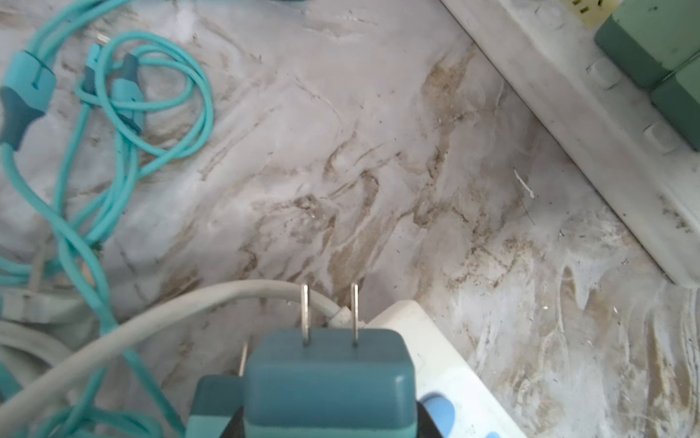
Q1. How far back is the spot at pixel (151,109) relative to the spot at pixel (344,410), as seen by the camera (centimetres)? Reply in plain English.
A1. Along the optical axis, the spot at pixel (151,109) is offset behind the spot at pixel (344,410) by 8.1 cm.

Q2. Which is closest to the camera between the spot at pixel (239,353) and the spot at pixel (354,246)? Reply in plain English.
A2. Of the spot at pixel (239,353) and the spot at pixel (354,246), the one in front from the camera's view is the spot at pixel (239,353).

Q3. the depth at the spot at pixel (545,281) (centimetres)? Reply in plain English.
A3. The camera is separated from the spot at pixel (545,281) by 17.1 cm.

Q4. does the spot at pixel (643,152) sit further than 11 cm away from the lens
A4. Yes

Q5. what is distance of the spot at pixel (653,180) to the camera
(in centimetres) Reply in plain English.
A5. The distance from the camera to the spot at pixel (653,180) is 16.9 cm.

